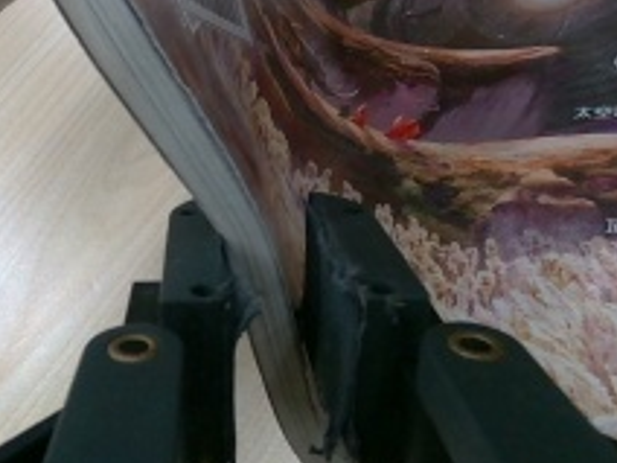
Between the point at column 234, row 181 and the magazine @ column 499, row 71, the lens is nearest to the point at column 234, row 181.
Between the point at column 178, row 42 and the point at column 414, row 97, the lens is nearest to the point at column 178, row 42.
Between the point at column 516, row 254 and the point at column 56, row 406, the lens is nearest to the point at column 516, row 254.
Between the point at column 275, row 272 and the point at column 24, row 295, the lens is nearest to the point at column 275, row 272.
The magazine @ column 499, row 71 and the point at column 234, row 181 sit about 12 centimetres from each other.
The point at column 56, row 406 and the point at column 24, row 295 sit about 5 centimetres from each other.
